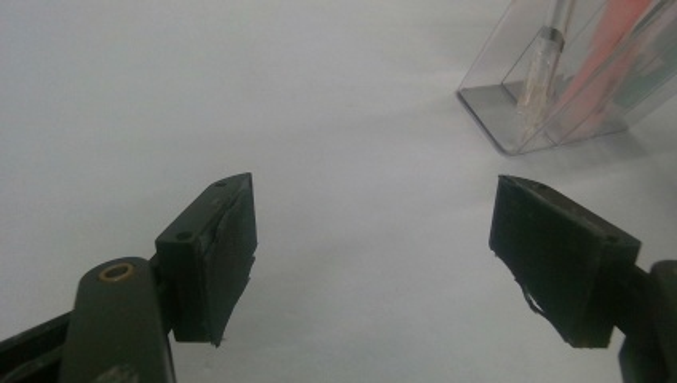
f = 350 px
1. how far is the holder located at column 487, row 101 from the surface at column 251, row 134 in real life
[m]
0.147 meters
2. From the surface at column 328, row 353, how far is the surface at column 486, row 260? [m]
0.085 meters
3. Less than 0.3 meters between the lens and the holder located at column 487, row 101? Answer yes or no.
Yes
4. Does the camera see the surface at column 328, row 353 from a shorter distance than the surface at column 628, row 206? Answer yes or no.
Yes
5. What's the 3D distance the surface at column 374, row 249 to the surface at column 628, row 206? [m]
0.167 meters
